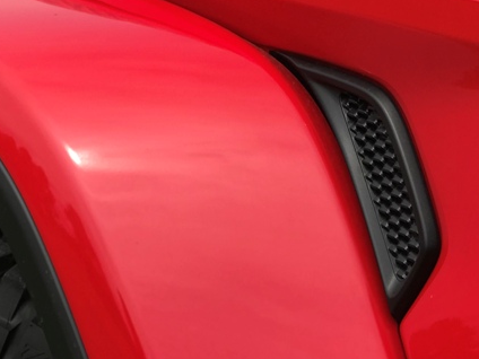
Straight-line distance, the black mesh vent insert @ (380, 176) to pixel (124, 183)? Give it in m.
about 0.23 metres
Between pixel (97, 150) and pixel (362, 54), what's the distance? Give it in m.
about 0.25 metres
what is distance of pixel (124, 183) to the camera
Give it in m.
about 1.67 metres
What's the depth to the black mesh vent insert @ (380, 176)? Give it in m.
about 1.74 metres
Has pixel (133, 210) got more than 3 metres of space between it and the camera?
no
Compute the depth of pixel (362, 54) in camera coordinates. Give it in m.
about 1.75 metres
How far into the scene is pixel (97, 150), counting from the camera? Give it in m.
about 1.68 metres
